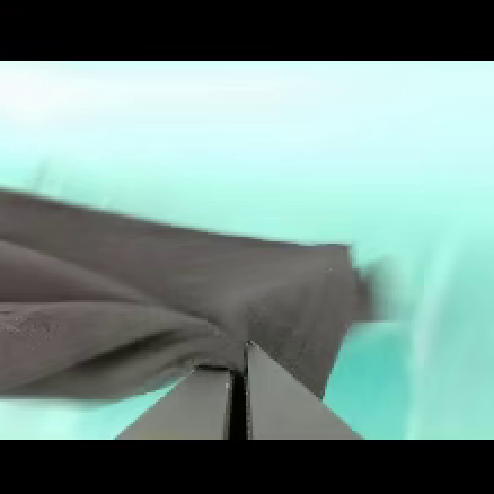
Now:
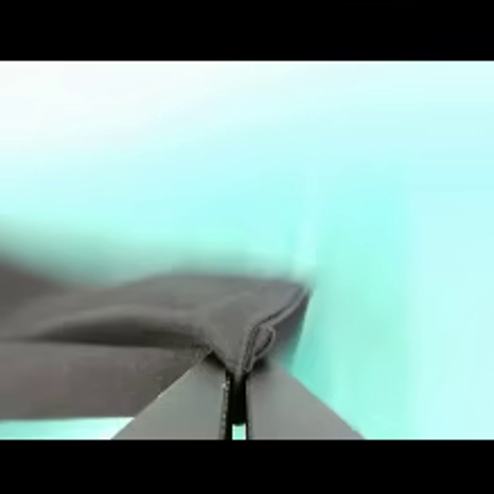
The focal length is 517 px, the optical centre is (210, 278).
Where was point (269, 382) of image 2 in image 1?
on the gripper
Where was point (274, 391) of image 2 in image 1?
on the gripper
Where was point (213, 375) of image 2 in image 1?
on the gripper
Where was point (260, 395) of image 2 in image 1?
on the gripper
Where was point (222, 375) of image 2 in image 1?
on the gripper
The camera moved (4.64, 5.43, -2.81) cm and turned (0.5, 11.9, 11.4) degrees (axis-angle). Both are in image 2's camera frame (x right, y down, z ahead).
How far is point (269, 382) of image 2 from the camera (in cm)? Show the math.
Match in image 1: it moves with the camera, so can't triangulate
Depth by eye ≈ 12.9 cm
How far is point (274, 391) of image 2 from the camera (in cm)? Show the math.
Match in image 1: it moves with the camera, so can't triangulate
Depth by eye ≈ 12.3 cm
